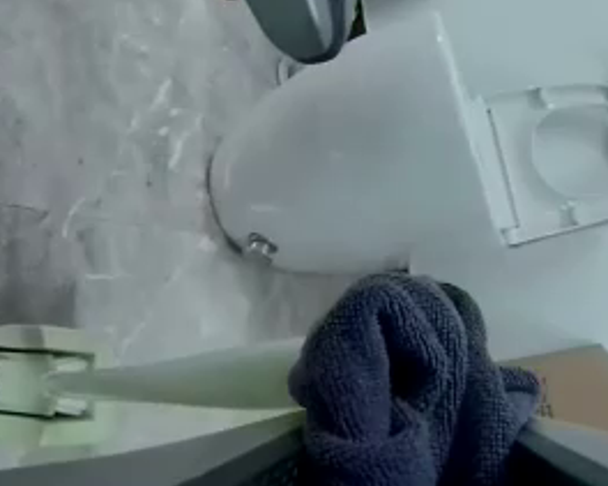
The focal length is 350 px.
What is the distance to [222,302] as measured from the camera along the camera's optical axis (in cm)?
56.9

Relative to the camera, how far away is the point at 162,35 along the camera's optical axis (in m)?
0.548

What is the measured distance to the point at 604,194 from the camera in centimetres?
56.6

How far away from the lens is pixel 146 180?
1.626 feet

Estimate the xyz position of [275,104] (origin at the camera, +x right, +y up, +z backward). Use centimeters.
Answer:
(-4.7, 19.6, -49.3)

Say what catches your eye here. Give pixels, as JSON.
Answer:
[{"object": "cloth", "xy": [397, 422]}]

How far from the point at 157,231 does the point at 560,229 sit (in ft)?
2.457

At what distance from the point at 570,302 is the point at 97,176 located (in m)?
1.098

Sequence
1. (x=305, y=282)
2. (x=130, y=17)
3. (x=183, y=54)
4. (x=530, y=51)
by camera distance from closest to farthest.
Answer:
(x=130, y=17)
(x=183, y=54)
(x=305, y=282)
(x=530, y=51)

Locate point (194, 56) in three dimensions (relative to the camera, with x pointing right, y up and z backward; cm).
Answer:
(-21.1, 32.9, -60.6)

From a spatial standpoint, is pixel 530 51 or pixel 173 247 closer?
pixel 173 247

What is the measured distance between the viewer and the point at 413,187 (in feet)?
1.300

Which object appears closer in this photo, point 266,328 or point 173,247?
point 173,247

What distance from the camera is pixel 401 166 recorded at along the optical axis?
386mm

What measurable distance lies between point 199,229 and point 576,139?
0.834 m

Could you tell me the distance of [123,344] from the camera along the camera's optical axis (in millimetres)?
421

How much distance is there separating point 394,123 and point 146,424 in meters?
0.454

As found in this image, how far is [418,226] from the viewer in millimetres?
449
